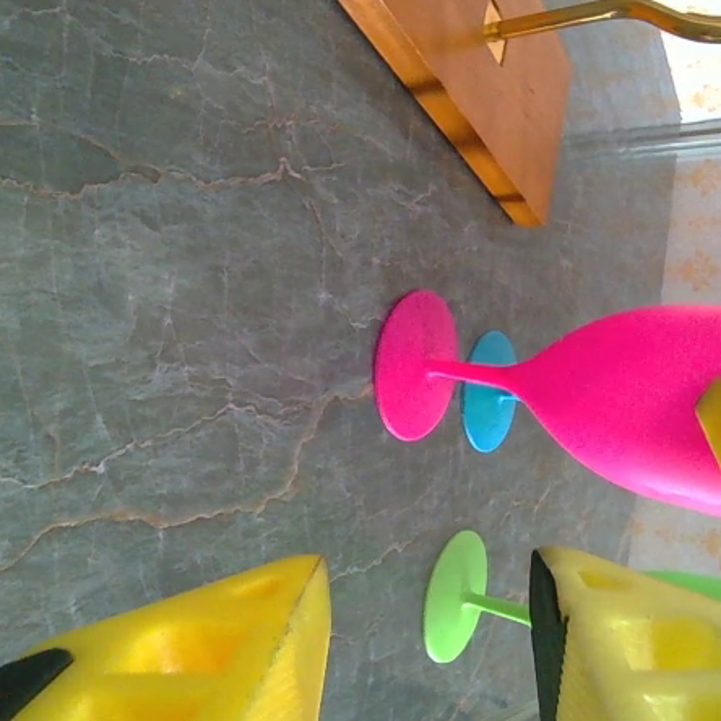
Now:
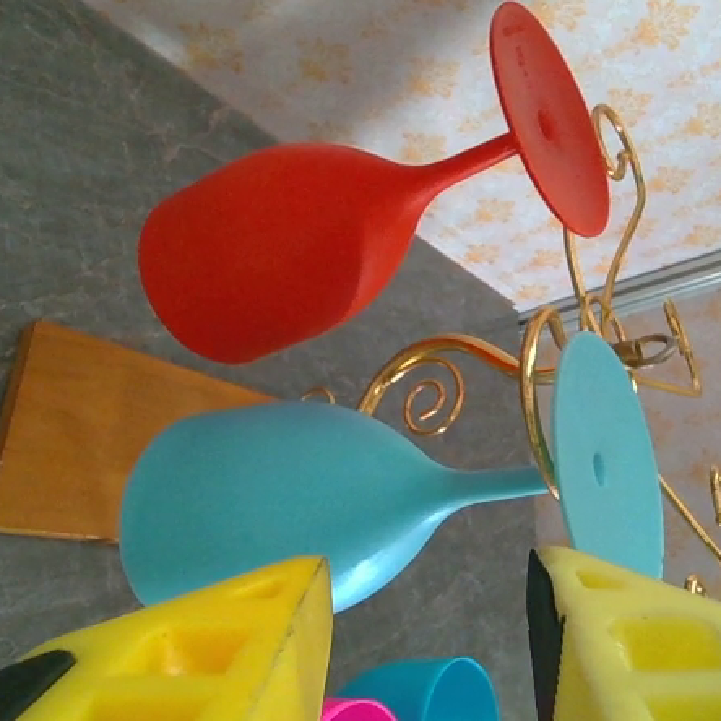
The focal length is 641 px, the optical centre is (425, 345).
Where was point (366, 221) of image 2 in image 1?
out of view
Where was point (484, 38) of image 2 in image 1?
out of view
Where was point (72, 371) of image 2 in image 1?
out of view
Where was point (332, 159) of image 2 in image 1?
out of view
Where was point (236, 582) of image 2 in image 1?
on the gripper
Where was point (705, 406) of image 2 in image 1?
out of view
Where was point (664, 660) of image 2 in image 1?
on the gripper
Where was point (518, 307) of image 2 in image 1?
[682, 115]
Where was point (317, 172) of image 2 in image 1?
out of view
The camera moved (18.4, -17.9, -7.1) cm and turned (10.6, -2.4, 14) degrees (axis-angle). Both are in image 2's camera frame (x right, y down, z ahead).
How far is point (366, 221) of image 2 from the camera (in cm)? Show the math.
In image 1: out of view, so can't triangulate
Depth ~ 22.6 cm
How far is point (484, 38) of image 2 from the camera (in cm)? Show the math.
In image 1: out of view, so can't triangulate
Depth ~ 53.5 cm
